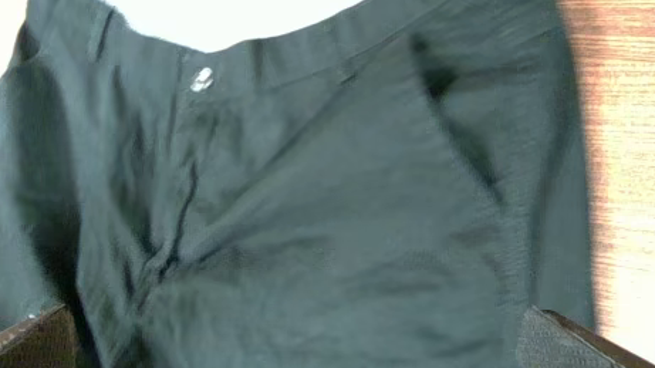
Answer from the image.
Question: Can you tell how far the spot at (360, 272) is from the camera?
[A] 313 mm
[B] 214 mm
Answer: [A] 313 mm

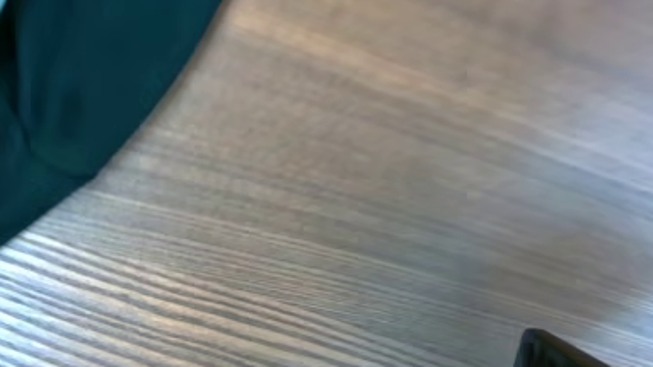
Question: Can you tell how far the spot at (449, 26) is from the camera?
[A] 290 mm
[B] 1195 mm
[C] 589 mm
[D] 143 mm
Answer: [A] 290 mm

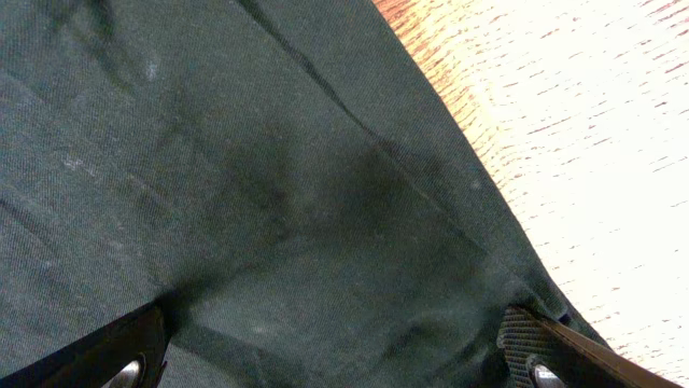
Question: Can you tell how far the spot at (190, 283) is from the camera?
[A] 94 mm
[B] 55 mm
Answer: [A] 94 mm

